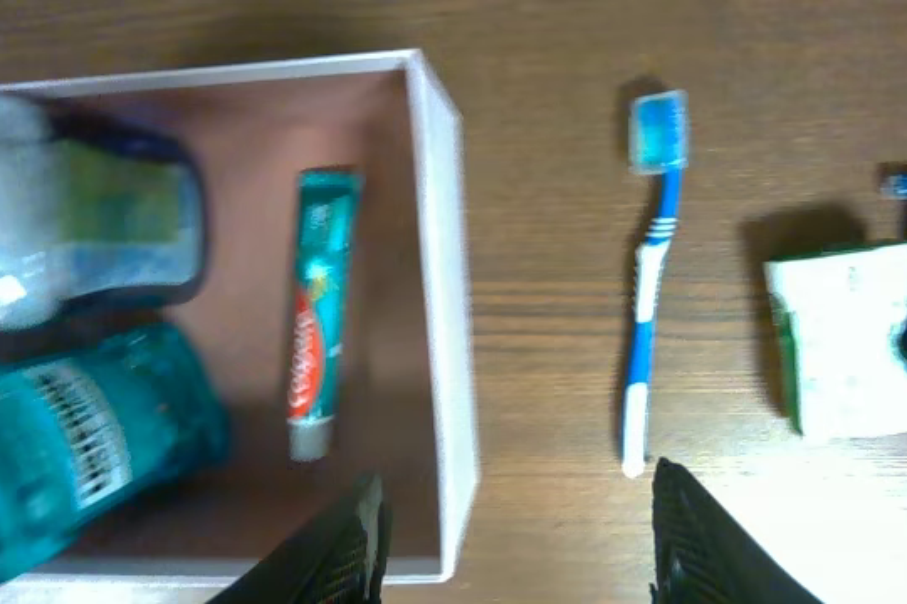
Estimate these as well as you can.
1. Hand placement for shoving the toothpaste tube toward the gripper: right or left side of it, from the camera's view?
A: left
B: right
A
2. Suppose two copies of the container at (271, 119) slid sideways at the same speed in opposite directions. Which way, right or left, is the one that exits the photo last going?
A: left
B: right
B
